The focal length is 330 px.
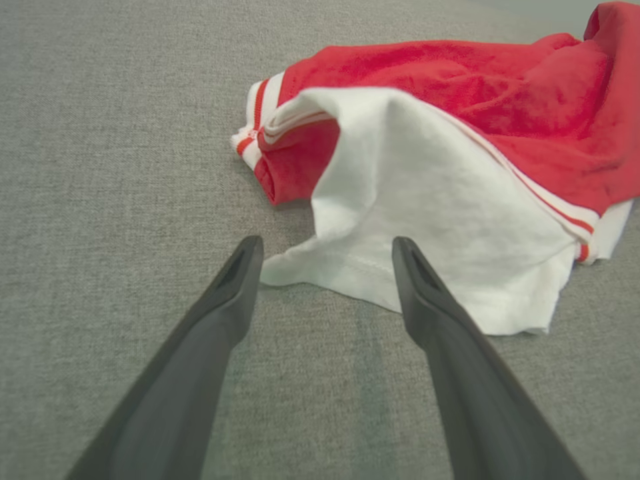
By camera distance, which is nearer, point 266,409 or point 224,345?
point 224,345

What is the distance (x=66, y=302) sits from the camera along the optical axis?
110mm

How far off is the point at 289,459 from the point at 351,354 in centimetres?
4.0

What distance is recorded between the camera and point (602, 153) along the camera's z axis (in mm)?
158

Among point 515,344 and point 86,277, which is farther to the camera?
point 515,344

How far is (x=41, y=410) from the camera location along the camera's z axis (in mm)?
96

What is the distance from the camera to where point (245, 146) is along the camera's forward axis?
139 mm

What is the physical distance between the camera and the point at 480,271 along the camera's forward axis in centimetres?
13.0

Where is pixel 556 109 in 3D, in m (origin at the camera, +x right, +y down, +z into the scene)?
(0.127, -0.070, 0.169)

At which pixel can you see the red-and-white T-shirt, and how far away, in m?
(491, 86), 0.159 m

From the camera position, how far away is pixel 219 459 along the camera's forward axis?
0.336 ft

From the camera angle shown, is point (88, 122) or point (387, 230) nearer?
point (387, 230)

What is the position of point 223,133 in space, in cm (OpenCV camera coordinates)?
(-4.7, -5.3, 15.9)

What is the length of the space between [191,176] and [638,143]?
0.236 meters

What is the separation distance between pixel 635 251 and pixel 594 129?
0.072 m

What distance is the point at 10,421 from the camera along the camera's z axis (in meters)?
0.093

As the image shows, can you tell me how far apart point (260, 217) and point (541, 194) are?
123 millimetres

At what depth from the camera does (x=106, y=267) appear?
0.388 feet
